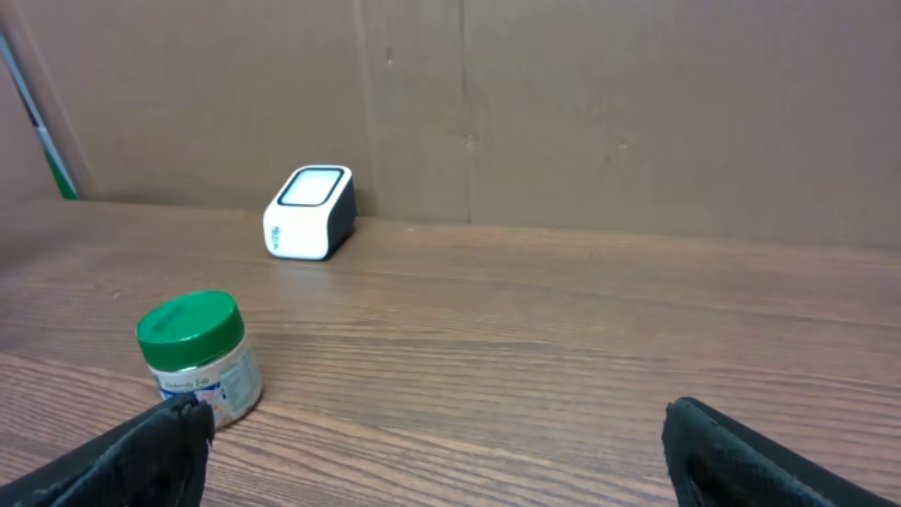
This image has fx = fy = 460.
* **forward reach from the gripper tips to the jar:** 0.17 m
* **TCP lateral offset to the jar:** left by 0.17 m
